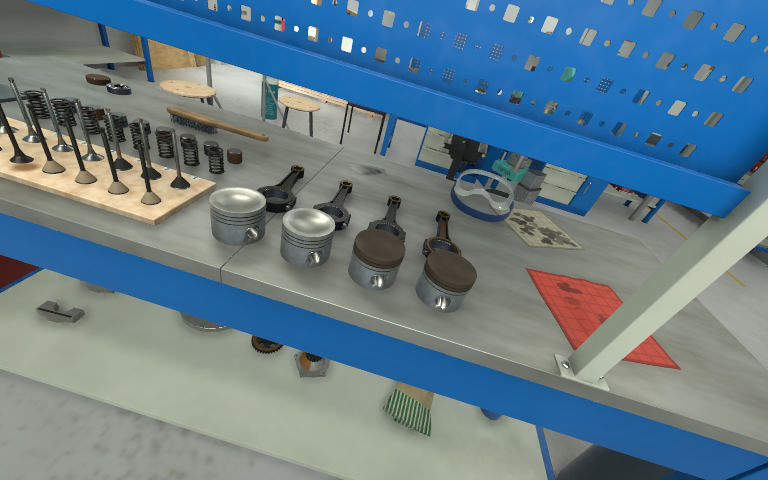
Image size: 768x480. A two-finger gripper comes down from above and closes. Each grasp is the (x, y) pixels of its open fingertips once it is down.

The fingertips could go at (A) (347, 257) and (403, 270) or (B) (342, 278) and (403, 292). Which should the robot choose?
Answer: A

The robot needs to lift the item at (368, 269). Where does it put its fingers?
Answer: [[348, 251], [402, 268]]

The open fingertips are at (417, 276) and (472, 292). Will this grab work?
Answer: Yes

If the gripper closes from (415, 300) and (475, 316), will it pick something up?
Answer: No

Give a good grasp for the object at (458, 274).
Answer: [[418, 269], [470, 295]]

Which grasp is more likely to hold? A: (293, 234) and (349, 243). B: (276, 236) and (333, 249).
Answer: B

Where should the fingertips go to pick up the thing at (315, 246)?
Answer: [[277, 234], [335, 242]]

